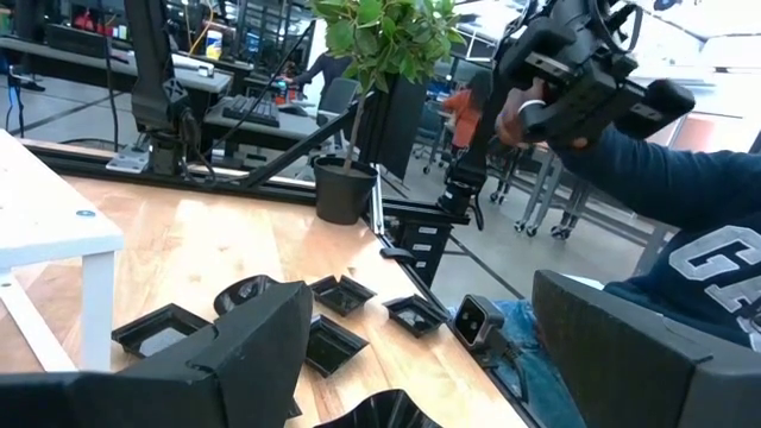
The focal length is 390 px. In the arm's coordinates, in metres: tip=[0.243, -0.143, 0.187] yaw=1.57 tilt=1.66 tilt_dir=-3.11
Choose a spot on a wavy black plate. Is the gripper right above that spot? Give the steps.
Wavy black plate: pixel (250, 287)
Going straight down, the gripper lands: below the image
Gap right in the image ≈ -0.110 m
Gap up in the image ≈ 0.259 m
Image right, in the arm's axes = (cos(yaw), sin(yaw)) = (cos(1.57), sin(1.57)) = (0.001, 1.000)
Image up, in the arm's axes = (-sin(yaw), cos(yaw)) = (-1.000, 0.001)
Move = gap right × image right + gap up × image up = -0.110 × (0.001, 1.000) + 0.259 × (-1.000, 0.001) = (-0.259, -0.110) m
Goal = tip + move = (0.243, -0.143) + (-0.259, -0.110) = (-0.016, -0.253) m
Length of the move = √((-0.259)² + (-0.110)²) = 0.281 m
Lined up (within 0.02 m)? 0.281 ≥ 0.02, so no
